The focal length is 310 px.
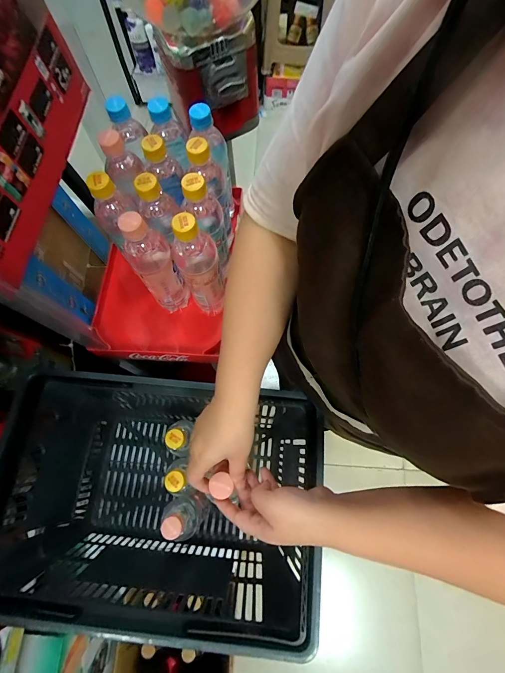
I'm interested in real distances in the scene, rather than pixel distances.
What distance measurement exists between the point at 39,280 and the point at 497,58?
49.1 cm

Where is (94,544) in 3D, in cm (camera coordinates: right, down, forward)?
(-28.7, 37.8, 56.9)

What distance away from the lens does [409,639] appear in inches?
39.85

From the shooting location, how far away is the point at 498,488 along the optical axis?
17.0cm

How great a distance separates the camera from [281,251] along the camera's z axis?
306 millimetres

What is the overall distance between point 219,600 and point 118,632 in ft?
0.444

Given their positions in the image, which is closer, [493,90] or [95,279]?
[493,90]

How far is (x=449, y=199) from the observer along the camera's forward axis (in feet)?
0.500

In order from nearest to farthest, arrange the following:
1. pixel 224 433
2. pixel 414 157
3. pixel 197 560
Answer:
pixel 414 157 < pixel 224 433 < pixel 197 560

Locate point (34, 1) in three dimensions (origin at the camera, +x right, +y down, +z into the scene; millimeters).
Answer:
(-245, -377, 352)

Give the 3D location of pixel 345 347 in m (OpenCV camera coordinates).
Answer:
(0.069, 0.008, 0.231)

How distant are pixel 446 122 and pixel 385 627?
4.724 ft

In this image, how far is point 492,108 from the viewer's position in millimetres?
129

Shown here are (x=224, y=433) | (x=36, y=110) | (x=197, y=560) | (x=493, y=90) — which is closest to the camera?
(x=493, y=90)

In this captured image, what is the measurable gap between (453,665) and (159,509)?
1075mm

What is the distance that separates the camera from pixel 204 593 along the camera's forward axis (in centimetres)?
46.4

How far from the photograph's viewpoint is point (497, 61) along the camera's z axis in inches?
4.80

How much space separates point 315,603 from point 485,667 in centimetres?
105.4

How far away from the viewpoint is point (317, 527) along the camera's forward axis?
0.946 ft

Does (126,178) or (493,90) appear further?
(126,178)

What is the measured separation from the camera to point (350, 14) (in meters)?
0.172

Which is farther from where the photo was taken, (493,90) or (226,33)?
(226,33)

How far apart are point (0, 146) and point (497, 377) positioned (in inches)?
18.40
